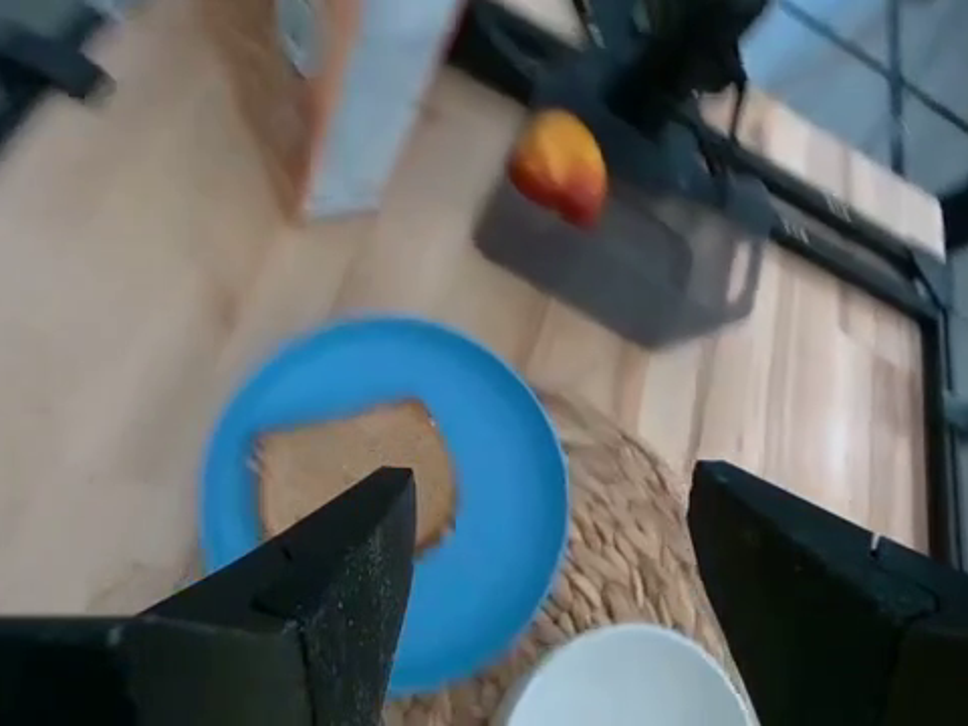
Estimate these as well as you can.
1. Which way along the image's horizontal axis does the plate at 372,361 need to go to meet the small white bowl at 632,676? Reply with left or right.
right
2. To put the plate at 372,361 at the small white bowl at 632,676, which way in the frame must it move? Answer with up or down.
down
